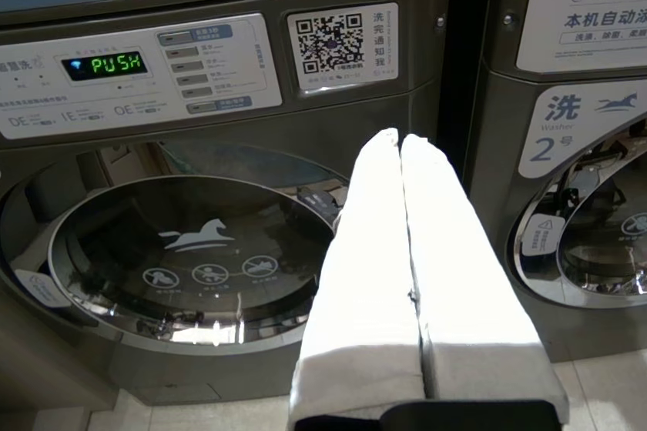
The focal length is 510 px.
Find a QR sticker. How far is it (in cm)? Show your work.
Pixel: (330, 35)
Edges: (299, 46), (362, 39)
Size in pixels = √((362 − 299)² + (46 − 39)²) = 63 px
Physical size ≈ 6.0 cm
Distance = focal length × physical size / size in pixels = 510 × 6.0 / 63 = 48.6 cm
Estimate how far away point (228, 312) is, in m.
0.837
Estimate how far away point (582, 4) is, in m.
0.461
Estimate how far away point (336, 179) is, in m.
0.622
